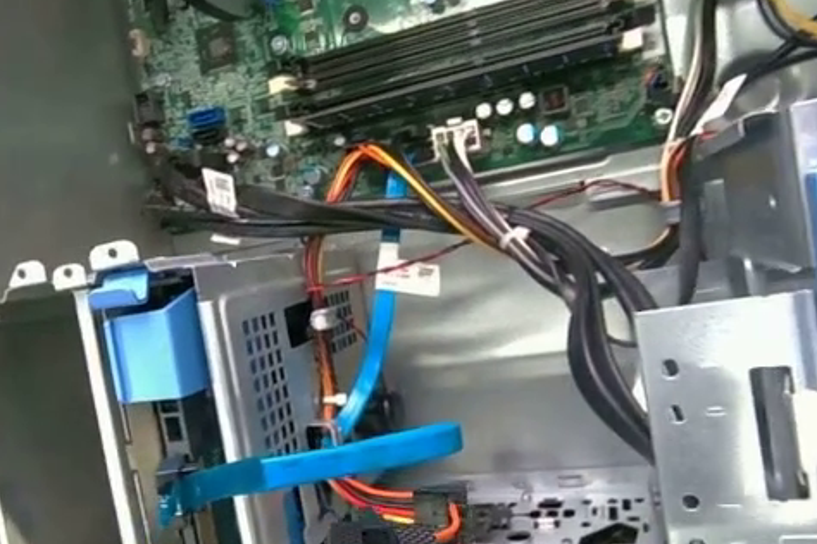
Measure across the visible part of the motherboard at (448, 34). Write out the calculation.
Actual span ~ 24.7 cm
Edge pixels: (131, 34), (662, 34)
Span in pixels = 662 - 131 = 531 px
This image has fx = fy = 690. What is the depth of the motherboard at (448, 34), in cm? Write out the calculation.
Distance from the camera = focal length * actual span / span in pixels = 690 * 24.7 / 531 = 32.1 cm
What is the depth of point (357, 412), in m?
0.269
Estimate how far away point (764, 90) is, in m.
0.265
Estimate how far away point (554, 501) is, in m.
0.304
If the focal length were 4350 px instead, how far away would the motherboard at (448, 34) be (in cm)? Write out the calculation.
Distance from the camera = focal length * actual span / span in pixels = 4350 * 24.7 / 531 = 202.3 cm
